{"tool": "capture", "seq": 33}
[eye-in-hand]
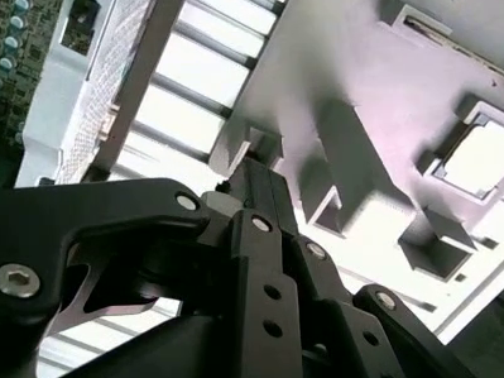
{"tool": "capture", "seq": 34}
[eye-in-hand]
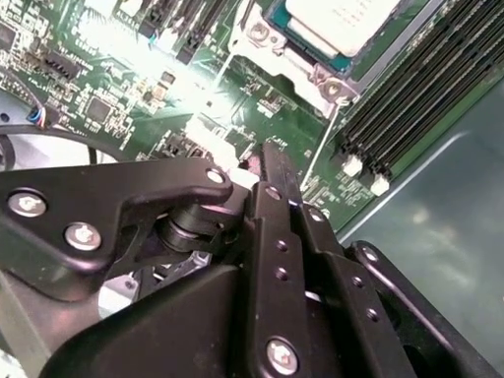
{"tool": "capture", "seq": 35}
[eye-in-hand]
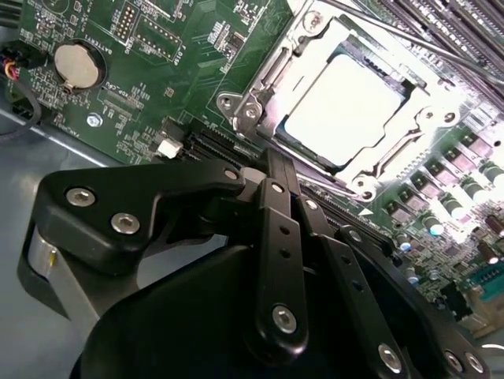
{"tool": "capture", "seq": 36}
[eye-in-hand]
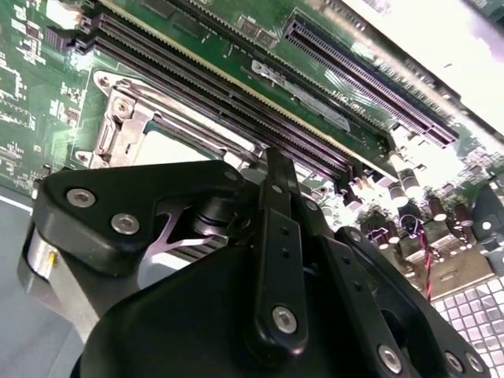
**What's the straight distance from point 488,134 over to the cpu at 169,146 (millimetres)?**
Roughly 154mm.

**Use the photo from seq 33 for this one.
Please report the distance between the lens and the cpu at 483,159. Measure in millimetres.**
Roughly 368mm.

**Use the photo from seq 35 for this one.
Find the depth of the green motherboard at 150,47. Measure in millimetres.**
Roughly 142mm.

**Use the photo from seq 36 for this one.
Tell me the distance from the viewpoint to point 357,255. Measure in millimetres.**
Roughly 113mm.

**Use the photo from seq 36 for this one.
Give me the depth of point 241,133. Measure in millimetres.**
Roughly 156mm.

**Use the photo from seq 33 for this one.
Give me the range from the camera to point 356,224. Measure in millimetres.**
Roughly 245mm.

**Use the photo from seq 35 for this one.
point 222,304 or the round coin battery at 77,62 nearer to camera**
Point 222,304.

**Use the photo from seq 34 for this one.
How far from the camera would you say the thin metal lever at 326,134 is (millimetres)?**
Roughly 215mm.

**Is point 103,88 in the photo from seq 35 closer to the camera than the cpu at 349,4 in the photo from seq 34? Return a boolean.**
True

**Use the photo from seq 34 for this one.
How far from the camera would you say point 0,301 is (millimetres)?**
Roughly 70mm.

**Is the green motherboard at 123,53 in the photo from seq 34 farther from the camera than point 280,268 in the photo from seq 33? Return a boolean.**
True

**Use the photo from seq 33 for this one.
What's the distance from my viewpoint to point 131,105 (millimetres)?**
Roughly 346mm.

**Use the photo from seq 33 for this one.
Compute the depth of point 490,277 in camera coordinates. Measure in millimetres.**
Roughly 446mm.

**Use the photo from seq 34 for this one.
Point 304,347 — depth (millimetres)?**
Roughly 70mm.

